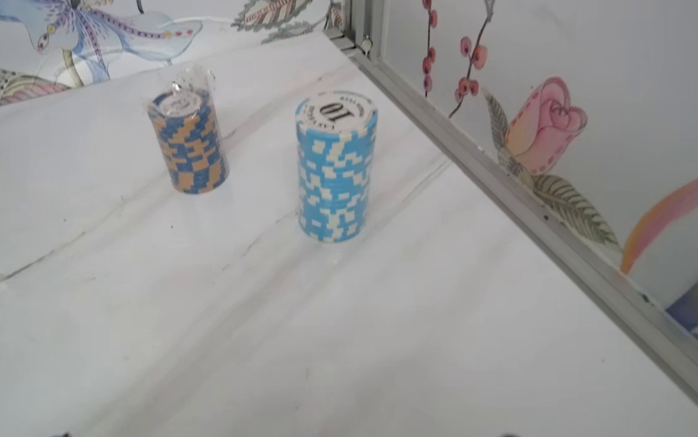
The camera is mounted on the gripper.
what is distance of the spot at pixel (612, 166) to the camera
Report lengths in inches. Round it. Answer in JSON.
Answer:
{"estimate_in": 11}
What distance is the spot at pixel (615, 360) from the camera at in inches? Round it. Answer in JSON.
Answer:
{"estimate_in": 8}
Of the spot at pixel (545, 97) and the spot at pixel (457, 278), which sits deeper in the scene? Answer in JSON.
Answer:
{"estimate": "spot at pixel (545, 97)"}
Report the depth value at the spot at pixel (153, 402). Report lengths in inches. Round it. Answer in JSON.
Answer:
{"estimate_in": 7}
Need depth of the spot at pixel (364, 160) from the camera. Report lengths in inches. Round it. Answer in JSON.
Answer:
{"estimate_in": 8}
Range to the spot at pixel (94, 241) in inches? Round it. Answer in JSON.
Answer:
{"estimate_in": 9}
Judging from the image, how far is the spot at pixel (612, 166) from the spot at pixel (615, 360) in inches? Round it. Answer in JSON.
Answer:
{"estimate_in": 5}
